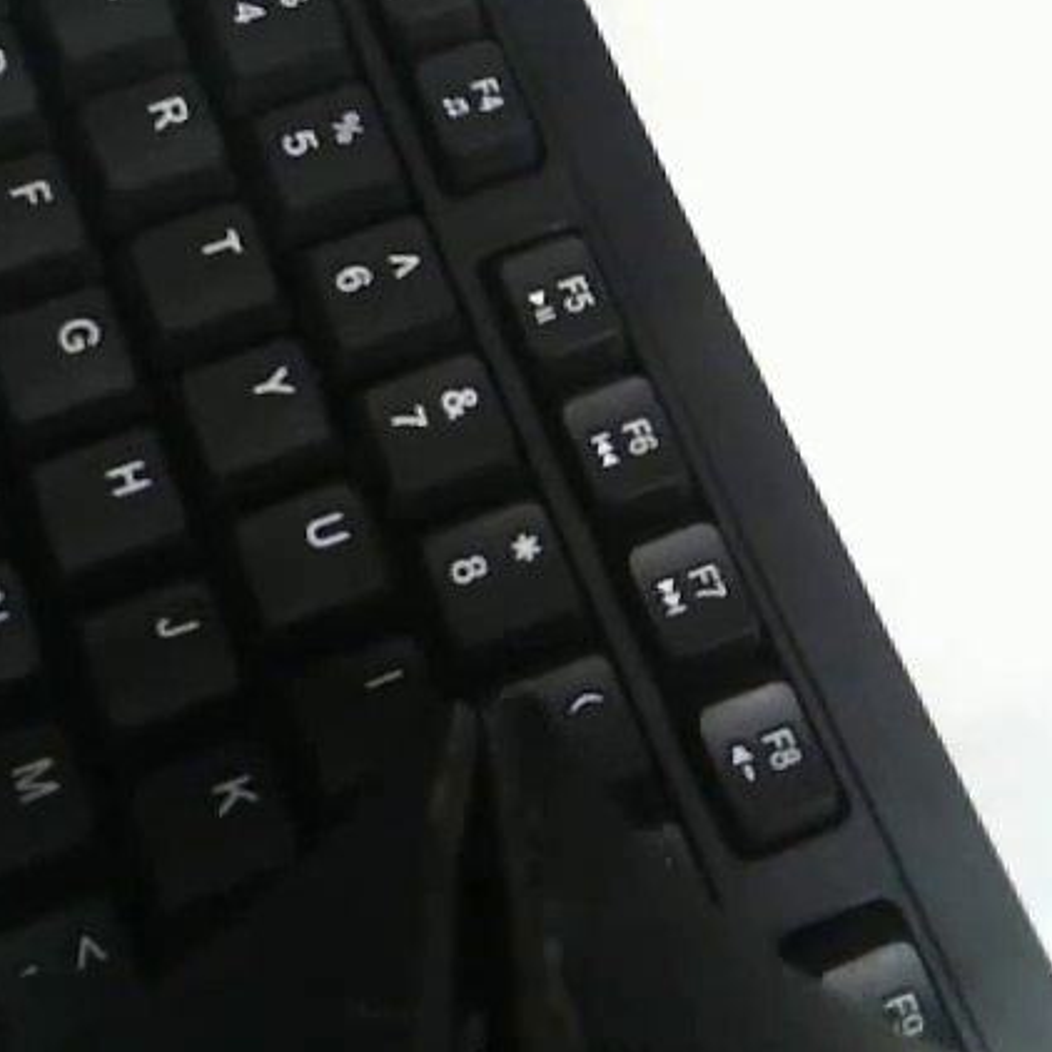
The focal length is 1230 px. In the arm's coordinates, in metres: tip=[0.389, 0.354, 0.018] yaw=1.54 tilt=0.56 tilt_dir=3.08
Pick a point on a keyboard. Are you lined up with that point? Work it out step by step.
Keyboard: pixel (218, 372)
Where the gripper would land: (474, 848)
Error right in the picture ≈ -0.031 m
Error up in the picture ≈ 0.052 m
Picture right, in the arm's axes = (cos(yaw), sin(yaw)) = (cos(1.54), sin(1.54)) = (0.031, 1.000)
Picture up, in the arm's axes = (-sin(yaw), cos(yaw)) = (-1.000, 0.031)
Move = error right × picture right + error up × picture up = -0.031 × (0.031, 1.000) + 0.052 × (-1.000, 0.031) = (-0.053, -0.029) m
Target = tip + move = (0.389, 0.354) + (-0.053, -0.029) = (0.336, 0.325) m
Length of the move = √((-0.053)² + (-0.029)²) = 0.060 m
Lined up (within 0.02 m)? 0.060 ≥ 0.02, so no
